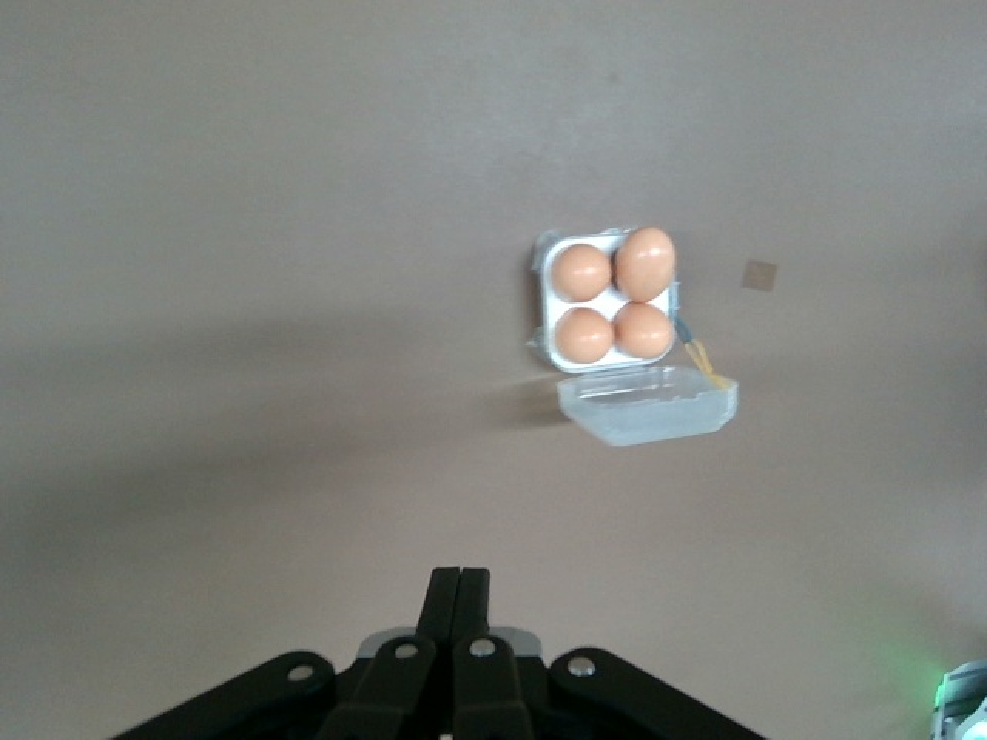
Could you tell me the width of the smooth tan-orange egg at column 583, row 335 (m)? That'd be about 0.041 m.
